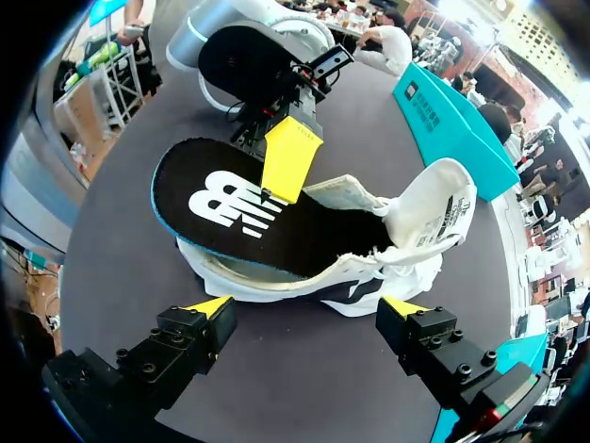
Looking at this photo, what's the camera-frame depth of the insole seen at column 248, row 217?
About 9.7 cm from the camera.
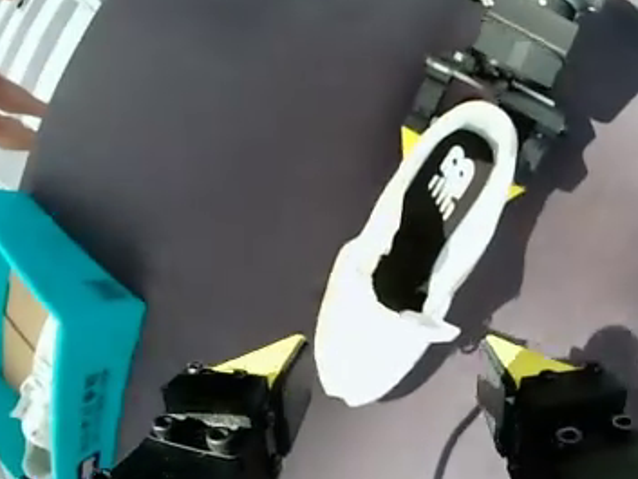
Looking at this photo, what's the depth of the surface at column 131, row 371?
About 43.7 cm from the camera.
